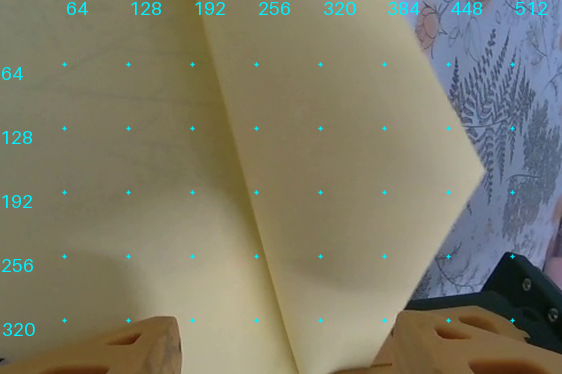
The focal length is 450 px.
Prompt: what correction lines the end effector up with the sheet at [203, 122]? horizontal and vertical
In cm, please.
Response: 1.9 left and 3.6 up

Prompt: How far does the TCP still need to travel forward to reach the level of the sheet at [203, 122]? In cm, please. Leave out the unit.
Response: 2.9

